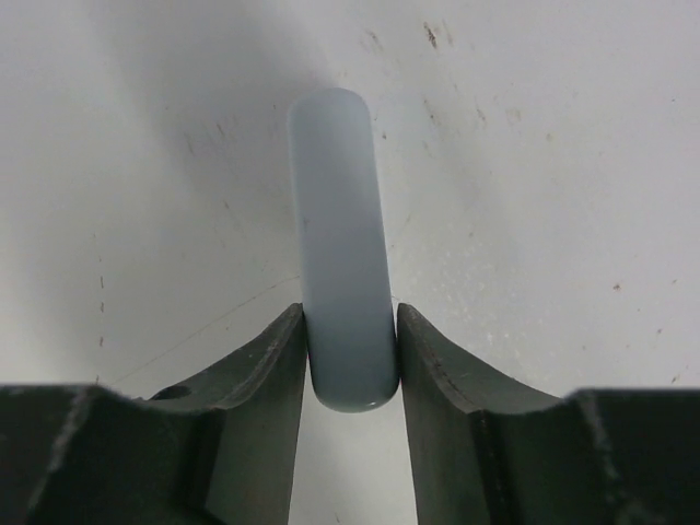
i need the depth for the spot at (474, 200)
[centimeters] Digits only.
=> 18.0
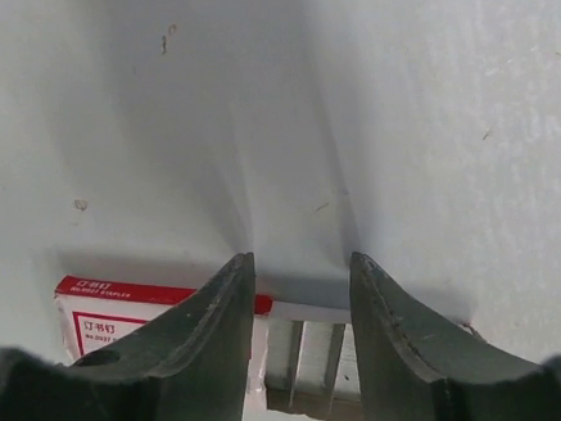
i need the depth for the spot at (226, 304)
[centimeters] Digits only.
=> 10.3
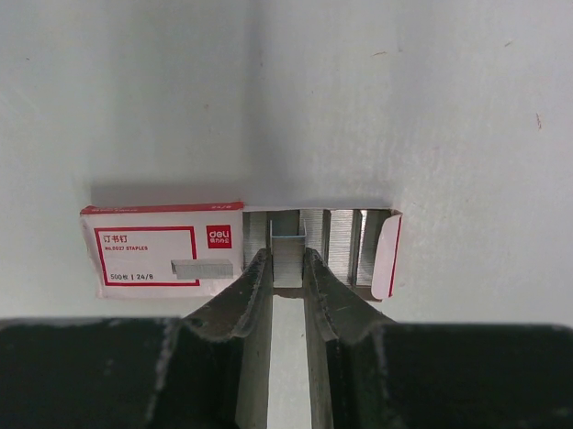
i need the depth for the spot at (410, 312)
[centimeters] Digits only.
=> 16.3
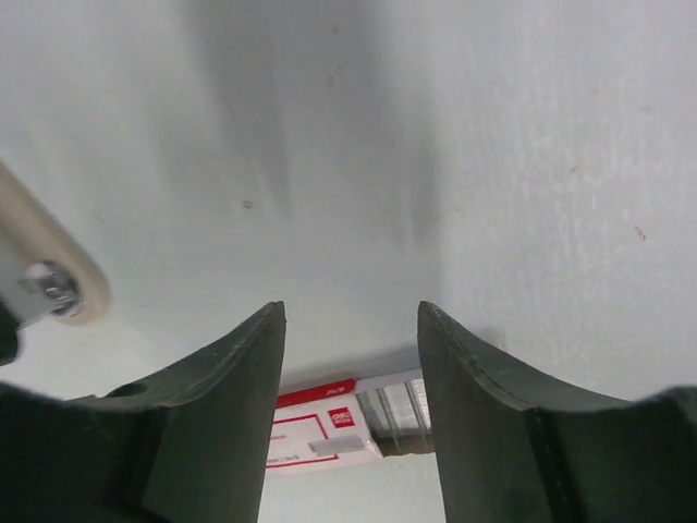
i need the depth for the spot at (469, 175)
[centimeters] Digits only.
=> 15.1
